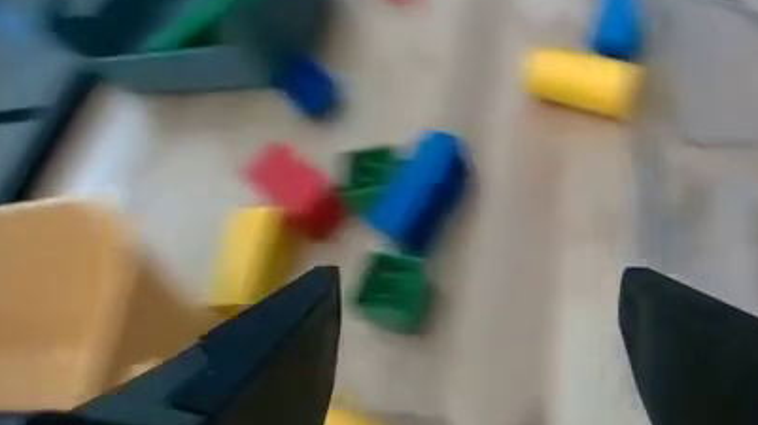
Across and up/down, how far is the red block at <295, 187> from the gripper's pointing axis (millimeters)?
86 mm to the left / 61 mm down
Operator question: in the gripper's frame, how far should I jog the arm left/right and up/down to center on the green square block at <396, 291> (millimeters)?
25 mm to the left / 96 mm down
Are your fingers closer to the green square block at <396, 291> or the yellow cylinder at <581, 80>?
The green square block
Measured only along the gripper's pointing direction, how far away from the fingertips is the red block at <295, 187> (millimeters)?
237 mm
